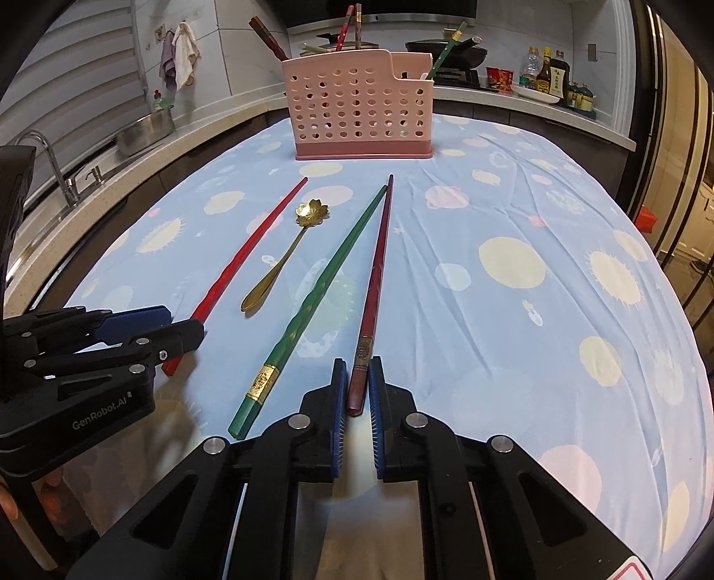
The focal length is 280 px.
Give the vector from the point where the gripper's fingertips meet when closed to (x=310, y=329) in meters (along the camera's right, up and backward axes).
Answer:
(-0.027, 0.021, -0.019)

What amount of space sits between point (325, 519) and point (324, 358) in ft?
0.254

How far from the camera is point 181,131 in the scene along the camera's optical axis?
59.9cm

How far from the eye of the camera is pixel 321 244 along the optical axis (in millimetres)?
198

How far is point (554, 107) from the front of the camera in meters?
0.586

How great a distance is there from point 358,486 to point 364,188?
247 millimetres

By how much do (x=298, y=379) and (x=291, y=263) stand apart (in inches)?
3.47

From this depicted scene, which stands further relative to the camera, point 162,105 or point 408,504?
point 162,105

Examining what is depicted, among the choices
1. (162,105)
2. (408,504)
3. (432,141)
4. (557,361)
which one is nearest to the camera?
(408,504)

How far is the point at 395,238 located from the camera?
0.196m

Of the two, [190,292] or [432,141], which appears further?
[432,141]

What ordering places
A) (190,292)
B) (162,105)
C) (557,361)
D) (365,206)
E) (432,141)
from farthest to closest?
(162,105) > (432,141) > (365,206) > (190,292) > (557,361)

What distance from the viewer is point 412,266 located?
6.88 inches

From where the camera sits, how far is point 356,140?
309mm

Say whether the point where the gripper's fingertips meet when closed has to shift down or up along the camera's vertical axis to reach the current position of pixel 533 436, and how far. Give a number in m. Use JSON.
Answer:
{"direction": "down", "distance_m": 0.025}

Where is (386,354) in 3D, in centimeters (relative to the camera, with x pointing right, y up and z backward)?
(1.4, -2.7, -13.4)

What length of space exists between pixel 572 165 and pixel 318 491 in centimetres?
54.8

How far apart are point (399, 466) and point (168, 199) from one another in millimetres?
432

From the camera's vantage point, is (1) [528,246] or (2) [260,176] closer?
(1) [528,246]

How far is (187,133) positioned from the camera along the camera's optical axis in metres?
0.489

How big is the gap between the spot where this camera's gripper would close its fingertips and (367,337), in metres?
0.020

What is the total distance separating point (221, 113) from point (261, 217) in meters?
0.823

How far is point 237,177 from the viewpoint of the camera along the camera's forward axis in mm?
322

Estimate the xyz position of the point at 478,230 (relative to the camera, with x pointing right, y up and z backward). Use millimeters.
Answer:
(93, 55, -198)

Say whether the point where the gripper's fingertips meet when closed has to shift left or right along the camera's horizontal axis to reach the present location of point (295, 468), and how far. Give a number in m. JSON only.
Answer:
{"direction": "left", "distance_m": 0.018}

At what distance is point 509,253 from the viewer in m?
0.178

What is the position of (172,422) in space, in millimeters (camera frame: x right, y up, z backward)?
(-98, -65, -111)
